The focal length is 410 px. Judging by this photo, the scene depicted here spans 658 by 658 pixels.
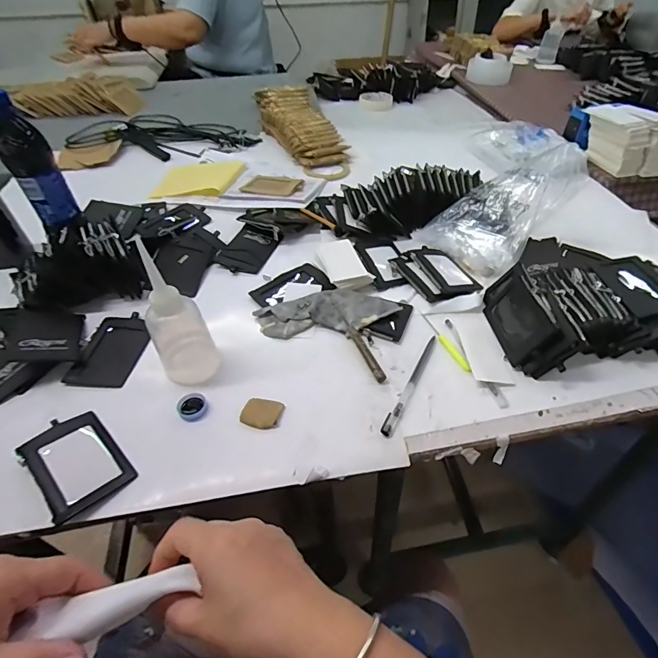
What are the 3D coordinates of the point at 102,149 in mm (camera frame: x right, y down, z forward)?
(-532, -426, 1009)

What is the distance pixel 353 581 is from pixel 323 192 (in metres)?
0.91

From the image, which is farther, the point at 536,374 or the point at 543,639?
the point at 543,639

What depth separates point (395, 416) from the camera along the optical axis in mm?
457

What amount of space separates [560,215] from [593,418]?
422 millimetres

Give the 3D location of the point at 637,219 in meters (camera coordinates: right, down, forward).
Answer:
(0.560, -0.198, 0.710)

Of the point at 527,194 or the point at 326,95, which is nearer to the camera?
the point at 527,194

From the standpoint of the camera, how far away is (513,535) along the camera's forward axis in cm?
92.3

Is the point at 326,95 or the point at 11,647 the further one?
the point at 326,95

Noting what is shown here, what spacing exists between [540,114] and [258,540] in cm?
158.4

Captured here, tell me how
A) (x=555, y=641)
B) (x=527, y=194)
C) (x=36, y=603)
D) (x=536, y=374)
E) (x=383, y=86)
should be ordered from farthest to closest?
1. (x=383, y=86)
2. (x=555, y=641)
3. (x=527, y=194)
4. (x=536, y=374)
5. (x=36, y=603)

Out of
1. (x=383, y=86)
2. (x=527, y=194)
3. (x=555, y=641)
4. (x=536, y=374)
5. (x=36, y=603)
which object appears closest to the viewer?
(x=36, y=603)

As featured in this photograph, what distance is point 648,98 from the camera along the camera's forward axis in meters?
1.04

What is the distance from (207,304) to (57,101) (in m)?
1.01

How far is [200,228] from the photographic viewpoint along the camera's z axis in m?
0.71

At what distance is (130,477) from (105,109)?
4.190 ft

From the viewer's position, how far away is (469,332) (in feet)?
1.78

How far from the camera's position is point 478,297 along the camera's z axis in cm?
57.9

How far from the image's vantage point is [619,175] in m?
0.80

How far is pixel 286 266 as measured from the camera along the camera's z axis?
25.74 inches

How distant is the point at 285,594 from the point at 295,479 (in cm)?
19.2

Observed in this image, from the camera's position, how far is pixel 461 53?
1.46 m

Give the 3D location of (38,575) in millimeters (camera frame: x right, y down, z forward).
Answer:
(-161, 137, 245)
